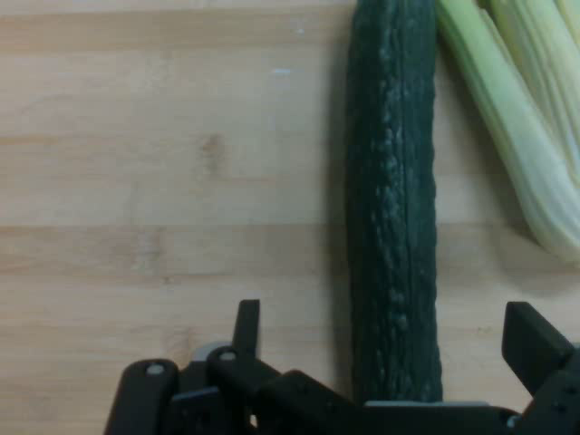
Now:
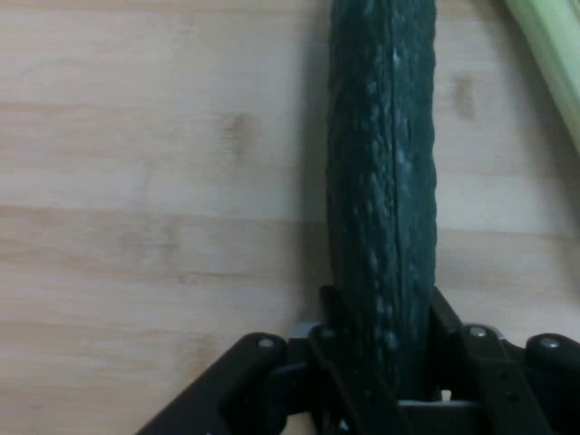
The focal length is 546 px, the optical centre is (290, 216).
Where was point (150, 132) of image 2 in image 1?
[135, 155]
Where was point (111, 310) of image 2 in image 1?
[108, 310]
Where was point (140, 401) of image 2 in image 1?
hidden
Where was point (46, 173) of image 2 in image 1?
[46, 195]
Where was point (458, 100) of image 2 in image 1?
hidden
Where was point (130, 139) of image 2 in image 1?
[118, 162]
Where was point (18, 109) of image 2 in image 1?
[19, 141]
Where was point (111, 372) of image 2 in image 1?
[111, 364]
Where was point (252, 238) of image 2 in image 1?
[228, 242]
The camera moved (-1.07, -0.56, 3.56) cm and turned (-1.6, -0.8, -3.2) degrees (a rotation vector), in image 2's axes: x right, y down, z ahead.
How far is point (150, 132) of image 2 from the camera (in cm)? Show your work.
Same point in image 1: (135, 155)
Lens distortion: small
Corrected for the turn = (135, 155) rotated by (1.6, 0.8, 3.2) degrees = (147, 131)
Parallax in x = 147 - 150 = -3 px, too small to triangulate
Depth ≈ 23.5 cm
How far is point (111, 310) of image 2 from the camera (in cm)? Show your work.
Same point in image 1: (108, 310)
Lens distortion: small
Corrected for the turn = (108, 310) rotated by (1.6, 0.8, 3.2) degrees = (113, 284)
Parallax in y = 284 - 310 = -26 px
Pixels from centre = 284 - 216 = 68 px
Depth = (focal length × move down - pixels from centre × move ahead) / parallax = (546 × (-0.56) - 68 × 3.56) / (-26) = (-305.76 - 242.08) / (-26) = -547.84 / (-26) = 21.1 cm
